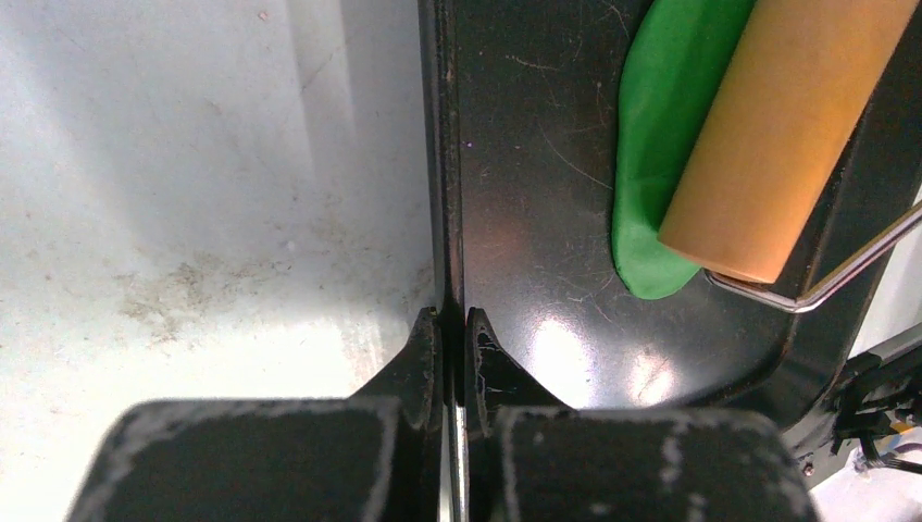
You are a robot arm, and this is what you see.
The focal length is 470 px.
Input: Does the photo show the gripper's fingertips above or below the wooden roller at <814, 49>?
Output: below
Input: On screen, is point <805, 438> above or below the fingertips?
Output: below
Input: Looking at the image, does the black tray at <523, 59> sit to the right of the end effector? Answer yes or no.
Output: yes
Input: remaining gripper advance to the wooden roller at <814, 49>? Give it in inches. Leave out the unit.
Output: 2.2
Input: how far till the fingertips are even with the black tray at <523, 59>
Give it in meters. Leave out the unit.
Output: 0.046
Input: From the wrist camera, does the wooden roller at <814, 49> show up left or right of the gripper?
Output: right
